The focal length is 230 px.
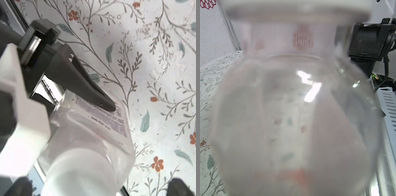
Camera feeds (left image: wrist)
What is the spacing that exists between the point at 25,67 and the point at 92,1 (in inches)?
7.64

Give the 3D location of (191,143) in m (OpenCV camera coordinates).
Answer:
(0.133, 0.058, 0.339)

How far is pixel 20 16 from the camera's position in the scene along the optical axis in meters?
0.34

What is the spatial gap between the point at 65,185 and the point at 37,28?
4.30 inches

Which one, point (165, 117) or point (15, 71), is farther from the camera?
point (165, 117)

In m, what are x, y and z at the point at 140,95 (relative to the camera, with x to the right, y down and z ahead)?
(0.063, -0.005, 0.338)

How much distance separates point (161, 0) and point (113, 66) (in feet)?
0.38

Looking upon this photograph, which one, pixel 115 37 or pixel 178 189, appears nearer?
pixel 178 189

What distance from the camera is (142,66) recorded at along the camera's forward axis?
33.4 cm

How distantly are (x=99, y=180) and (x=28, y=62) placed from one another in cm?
10.4

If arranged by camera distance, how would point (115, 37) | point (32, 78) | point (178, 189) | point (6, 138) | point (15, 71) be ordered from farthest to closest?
1. point (115, 37)
2. point (32, 78)
3. point (15, 71)
4. point (6, 138)
5. point (178, 189)

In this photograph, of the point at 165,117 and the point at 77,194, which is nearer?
the point at 77,194

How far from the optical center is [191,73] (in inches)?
12.97

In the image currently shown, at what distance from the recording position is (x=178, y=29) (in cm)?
32.5

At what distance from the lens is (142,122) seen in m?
0.34

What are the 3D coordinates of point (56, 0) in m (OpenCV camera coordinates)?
(-0.064, -0.139, 0.334)

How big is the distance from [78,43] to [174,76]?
14.8cm

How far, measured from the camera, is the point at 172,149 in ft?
1.12

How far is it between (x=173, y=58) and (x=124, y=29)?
0.08 metres

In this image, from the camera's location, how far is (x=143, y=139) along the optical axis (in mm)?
344

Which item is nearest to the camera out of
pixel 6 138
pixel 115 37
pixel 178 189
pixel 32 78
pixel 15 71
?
pixel 178 189

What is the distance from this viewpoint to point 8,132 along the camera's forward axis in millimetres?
115

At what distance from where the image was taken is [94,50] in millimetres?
337
